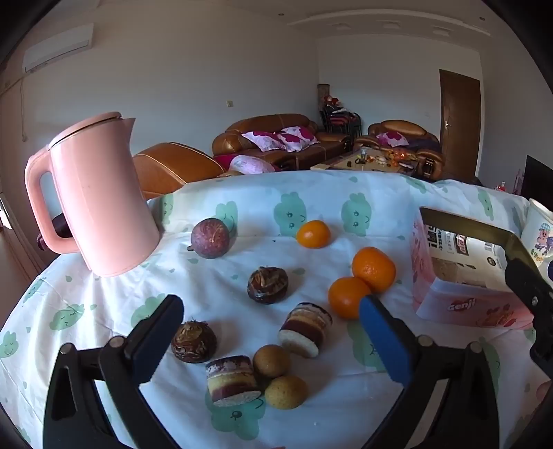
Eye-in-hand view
Between the smaller orange at (x=314, y=234) and the pink kettle, which has the larger pixel column number, counting from the image's left edge: the pink kettle or the smaller orange at (x=314, y=234)?
The smaller orange.
Suppose I flip the picture like a mirror. Where does the smaller orange at (x=314, y=234) land relative to the pink kettle: left or right?
Left.
